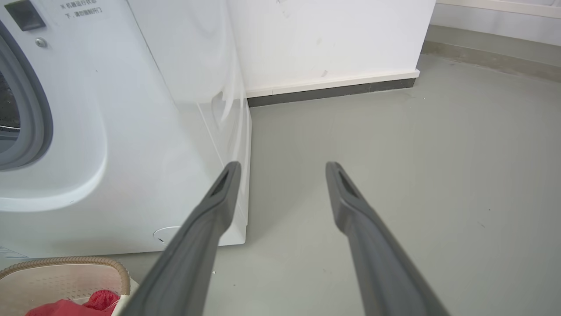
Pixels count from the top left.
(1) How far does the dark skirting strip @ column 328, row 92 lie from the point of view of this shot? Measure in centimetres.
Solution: 88cm
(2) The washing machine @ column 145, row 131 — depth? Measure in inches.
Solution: 10in
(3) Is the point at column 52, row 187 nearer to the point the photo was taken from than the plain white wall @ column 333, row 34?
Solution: yes
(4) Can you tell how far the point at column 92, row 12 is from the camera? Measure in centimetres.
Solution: 16cm
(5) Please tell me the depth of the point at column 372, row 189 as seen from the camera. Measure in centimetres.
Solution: 58cm
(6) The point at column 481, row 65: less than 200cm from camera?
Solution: yes
